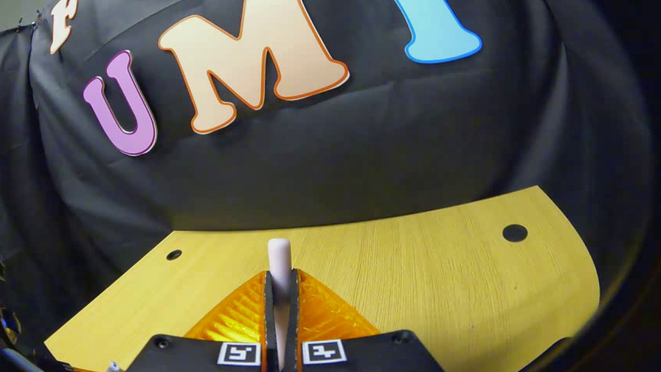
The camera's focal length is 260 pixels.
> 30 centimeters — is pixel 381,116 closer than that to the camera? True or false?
false
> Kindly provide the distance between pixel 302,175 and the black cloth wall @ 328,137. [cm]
Just about 11.1 centimeters.
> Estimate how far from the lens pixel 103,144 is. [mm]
It's roughly 439 millimeters from the lens.
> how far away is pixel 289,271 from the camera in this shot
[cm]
Roughly 14.0 centimeters from the viewpoint.
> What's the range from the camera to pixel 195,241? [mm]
Roughly 625 millimeters from the viewpoint.
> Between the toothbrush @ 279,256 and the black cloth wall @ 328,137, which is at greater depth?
The black cloth wall is farther.
